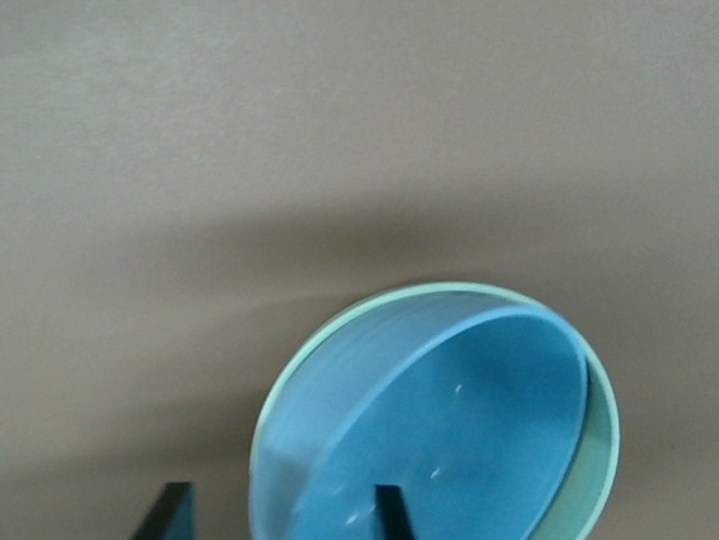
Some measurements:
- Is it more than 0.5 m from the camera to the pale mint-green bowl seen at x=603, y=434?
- no
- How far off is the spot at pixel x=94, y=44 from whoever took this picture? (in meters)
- 0.214 m
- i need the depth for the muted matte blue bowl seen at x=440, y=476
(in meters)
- 0.258 m
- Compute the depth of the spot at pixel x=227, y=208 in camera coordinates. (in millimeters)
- 232 mm
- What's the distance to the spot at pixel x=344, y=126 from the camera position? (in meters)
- 0.234 m
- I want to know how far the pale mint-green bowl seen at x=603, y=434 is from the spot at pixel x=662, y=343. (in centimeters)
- 6.8 cm
